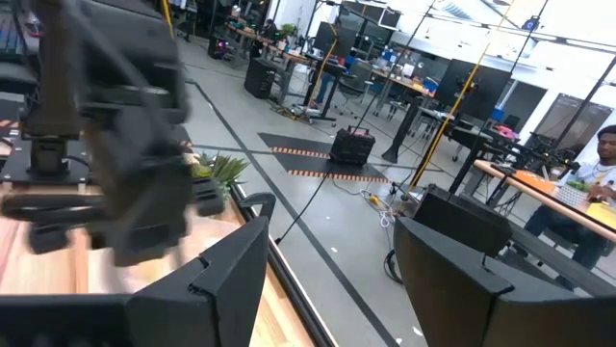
Prompt: Which object, the surface at (x=597, y=31) or the surface at (x=113, y=276), has more distance to the camera?
Response: I think the surface at (x=597, y=31).

Prompt: What's the depth of the surface at (x=526, y=208) in this frame?
Response: I'd say 11.6 ft.

Prompt: Could you estimate how far the surface at (x=355, y=220) is from the camera?
Response: It's 8.9 ft away.

Prompt: How far into the scene is the surface at (x=188, y=200), counting from the camera?
Response: The camera is 0.8 ft from the surface at (x=188, y=200).

Prompt: Of the surface at (x=454, y=23) and the surface at (x=42, y=81), which is a longer way from the camera?
Response: The more distant is the surface at (x=454, y=23).

Prompt: Next, the distance between the surface at (x=355, y=220) and the surface at (x=42, y=81).
Response: About 8.1 ft.

